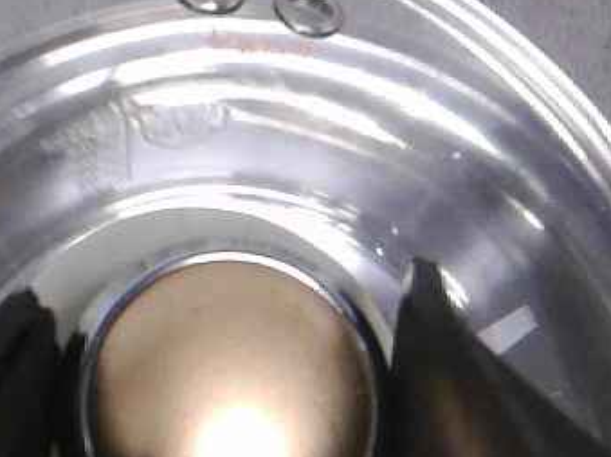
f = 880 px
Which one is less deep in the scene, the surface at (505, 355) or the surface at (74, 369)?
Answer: The surface at (74, 369)
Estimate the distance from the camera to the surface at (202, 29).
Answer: ~7.7 inches
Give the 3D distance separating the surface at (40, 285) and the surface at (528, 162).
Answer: ~4.7 inches
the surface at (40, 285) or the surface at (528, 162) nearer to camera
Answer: The surface at (40, 285)
